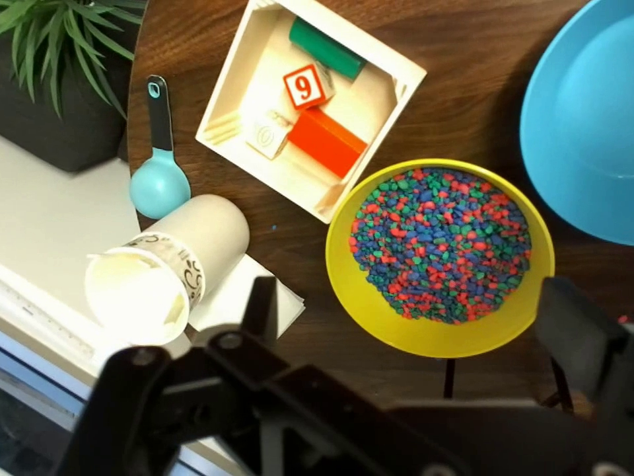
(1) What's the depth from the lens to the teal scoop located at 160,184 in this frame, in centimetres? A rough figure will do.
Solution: approximately 48 cm
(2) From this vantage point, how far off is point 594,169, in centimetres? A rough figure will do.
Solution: approximately 37 cm
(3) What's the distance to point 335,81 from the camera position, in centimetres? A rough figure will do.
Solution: approximately 40 cm
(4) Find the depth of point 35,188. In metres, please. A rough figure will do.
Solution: approximately 1.10 m
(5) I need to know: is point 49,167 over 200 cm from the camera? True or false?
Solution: false
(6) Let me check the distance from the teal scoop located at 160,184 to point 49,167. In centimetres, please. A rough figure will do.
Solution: approximately 85 cm
